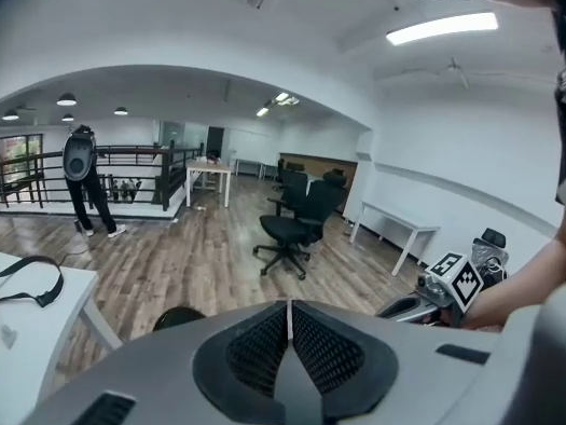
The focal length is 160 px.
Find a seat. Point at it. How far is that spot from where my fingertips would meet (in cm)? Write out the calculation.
Where the fingertips would meet: at (299, 296), depth ≈ 11.0 cm
Seat: at (297, 232), depth ≈ 148.2 cm
Ahead = object depth - fingertip depth = 148.2 - 11.0 = 137.2 cm
Right of the fingertips ≈ 7.2 cm
Down from the fingertips ≈ 4.2 cm
Distance = sqrt(ahead^2 + right^2 + down^2) = sqrt(137.2^2 + 7.2^2 + 4.2^2) = 137.5 cm
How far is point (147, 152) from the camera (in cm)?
170.2
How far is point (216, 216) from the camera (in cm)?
259.2
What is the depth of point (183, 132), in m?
5.803
